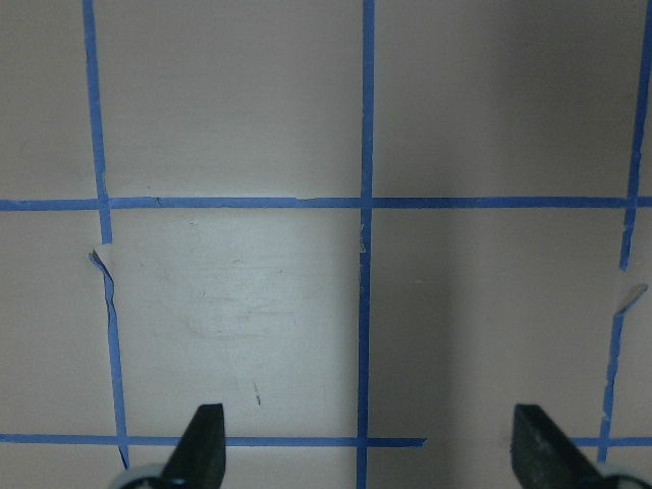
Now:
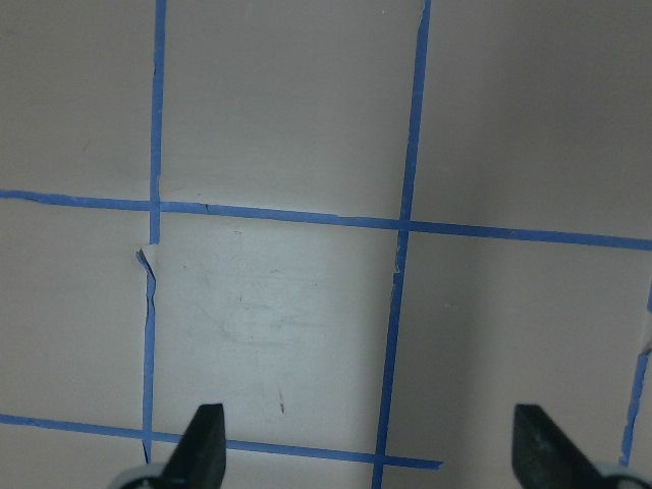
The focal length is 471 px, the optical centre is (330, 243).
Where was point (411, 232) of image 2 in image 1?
[373, 209]
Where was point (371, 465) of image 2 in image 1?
[354, 448]
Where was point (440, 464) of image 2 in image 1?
[424, 441]
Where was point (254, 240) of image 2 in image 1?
[211, 231]
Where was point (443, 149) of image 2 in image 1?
[400, 119]
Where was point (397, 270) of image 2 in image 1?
[363, 249]
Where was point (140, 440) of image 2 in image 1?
[115, 446]
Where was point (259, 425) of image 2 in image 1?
[236, 419]
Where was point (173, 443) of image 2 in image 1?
[152, 446]
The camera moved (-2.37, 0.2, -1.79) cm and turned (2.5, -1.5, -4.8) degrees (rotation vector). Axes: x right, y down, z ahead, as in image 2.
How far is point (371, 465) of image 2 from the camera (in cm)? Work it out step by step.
In image 1: (354, 448)
Lens distortion: small
Corrected for the turn = (354, 448) rotated by (-2.5, 1.5, 4.8) degrees = (348, 475)
Shift in x = 348 - 371 = -23 px
Pixels from centre = 348 - 330 = 18 px
Depth = (focal length · move right - pixels from centre · move ahead) / shift = (471 · (-2.37) - 18 · (-1.79)) / (-23) = (-1116.27 - (-32.22)) / (-23) = -1084.05 / (-23) = 47.1 cm
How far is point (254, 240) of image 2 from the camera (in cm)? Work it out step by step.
In image 1: (211, 231)
Lens distortion: small
Corrected for the turn = (211, 231) rotated by (-2.5, 1.5, 4.8) degrees = (225, 242)
Shift in x = 225 - 254 = -29 px
Pixels from centre = 225 - 330 = -105 px
Depth = (focal length · move right - pixels from centre · move ahead) / shift = (471 · (-2.37) - (-105) · (-1.79)) / (-29) = (-1116.27 - 187.95) / (-29) = -1304.22 / (-29) = 45.0 cm
